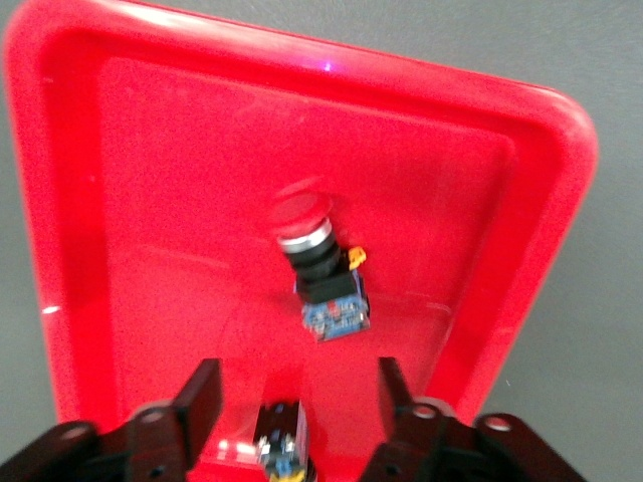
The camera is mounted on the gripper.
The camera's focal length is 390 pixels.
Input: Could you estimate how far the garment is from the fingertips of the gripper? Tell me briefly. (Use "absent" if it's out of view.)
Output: absent
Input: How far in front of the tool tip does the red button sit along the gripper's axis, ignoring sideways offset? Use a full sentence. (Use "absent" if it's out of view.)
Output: In the pointing direction, the distance still to close between the jaws and the red button is 8.3 cm.
